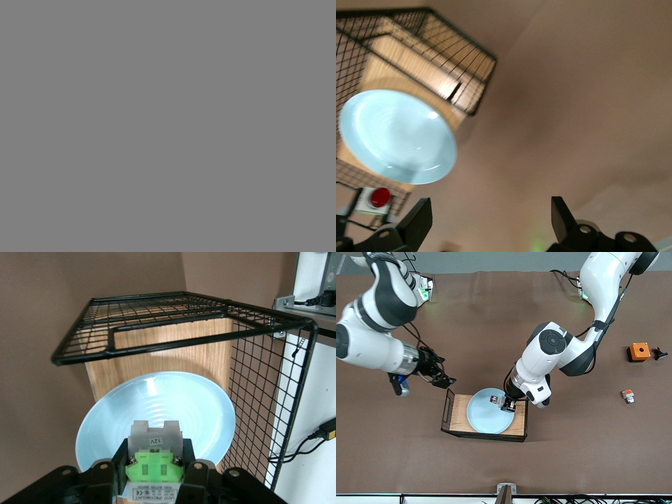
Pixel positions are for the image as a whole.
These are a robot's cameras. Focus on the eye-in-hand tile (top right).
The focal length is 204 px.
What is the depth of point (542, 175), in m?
0.586
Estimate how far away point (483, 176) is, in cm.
60.5
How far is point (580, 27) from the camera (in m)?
0.377
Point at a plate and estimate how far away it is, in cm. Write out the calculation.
Position in the image: (394, 136)
Edge pixels: (342, 108), (453, 164)
Size in the image = √((453 - 342)² + (164 - 108)²) = 124 px
Actual size ≈ 19.0 cm
Distance = focal length · actual size / size in the image = 204 · 19.0 / 124 = 31.3 cm
